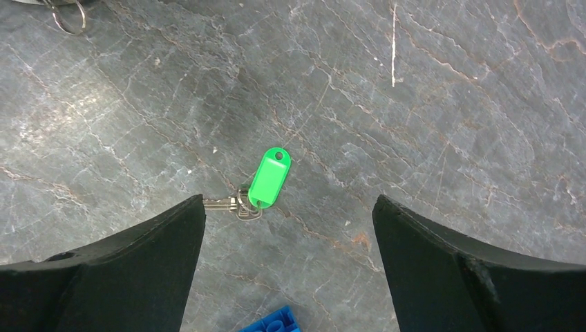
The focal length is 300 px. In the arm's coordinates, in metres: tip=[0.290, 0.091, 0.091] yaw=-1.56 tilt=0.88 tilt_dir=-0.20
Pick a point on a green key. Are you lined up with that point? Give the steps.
Green key: pixel (271, 172)
Spot straight below the gripper: (263, 185)
Gap right in the image: about 0.007 m
Gap up in the image: about 0.009 m
Image right, in the arm's axes = (cos(yaw), sin(yaw)) = (cos(-1.56), sin(-1.56)) = (0.011, -1.000)
Image up, in the arm's axes = (-sin(yaw), cos(yaw)) = (1.000, 0.011)
Move = gap right * image right + gap up * image up = 0.007 * (0.011, -1.000) + 0.009 * (1.000, 0.011) = (0.009, -0.007) m
Goal = tip + move = (0.290, 0.091) + (0.009, -0.007) = (0.299, 0.084) m
Length of the move = sqrt(0.009^2 + (-0.007)^2) = 0.011 m
Lined up (within 0.02 m)? 0.011 < 0.02, so yes
